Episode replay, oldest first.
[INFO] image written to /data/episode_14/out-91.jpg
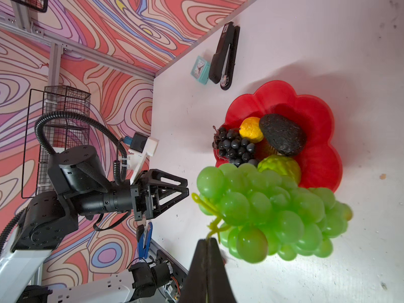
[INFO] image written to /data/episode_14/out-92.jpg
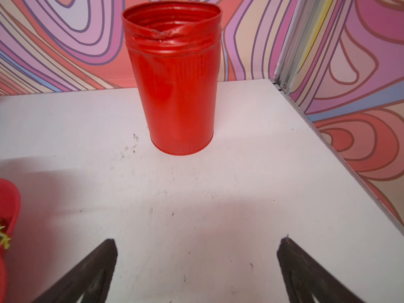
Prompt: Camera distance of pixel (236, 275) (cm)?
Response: 16.0

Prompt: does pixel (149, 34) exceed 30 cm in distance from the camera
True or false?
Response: False.

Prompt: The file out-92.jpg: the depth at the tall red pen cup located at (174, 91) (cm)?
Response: 18.0

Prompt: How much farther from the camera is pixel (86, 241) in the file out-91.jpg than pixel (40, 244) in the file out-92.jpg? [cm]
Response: 55.3

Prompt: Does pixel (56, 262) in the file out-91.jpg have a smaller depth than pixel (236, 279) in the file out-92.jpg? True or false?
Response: False.

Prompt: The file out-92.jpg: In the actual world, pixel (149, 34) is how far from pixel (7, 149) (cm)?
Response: 28.9

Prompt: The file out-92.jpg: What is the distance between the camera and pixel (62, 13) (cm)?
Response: 30.6

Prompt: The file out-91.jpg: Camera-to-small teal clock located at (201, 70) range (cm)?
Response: 51.6

